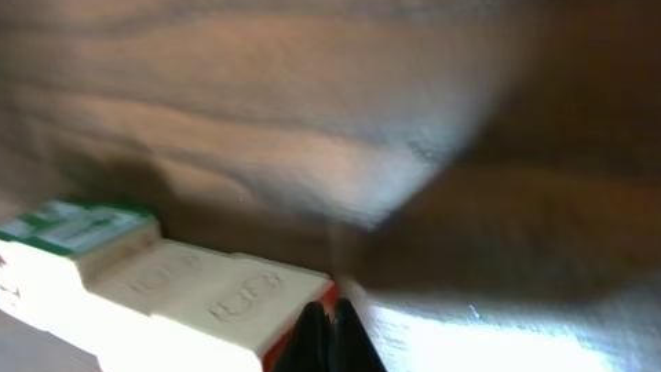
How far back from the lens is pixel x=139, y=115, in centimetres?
I'd say 12.4 centimetres.

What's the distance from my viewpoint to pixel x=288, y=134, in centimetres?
10.0 centimetres.

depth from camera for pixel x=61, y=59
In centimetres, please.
Looks like 13.5 centimetres.

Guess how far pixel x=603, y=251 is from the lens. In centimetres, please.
Roughly 7.5 centimetres from the viewpoint.

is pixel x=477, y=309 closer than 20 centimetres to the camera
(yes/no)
Yes

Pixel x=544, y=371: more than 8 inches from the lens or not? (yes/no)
No

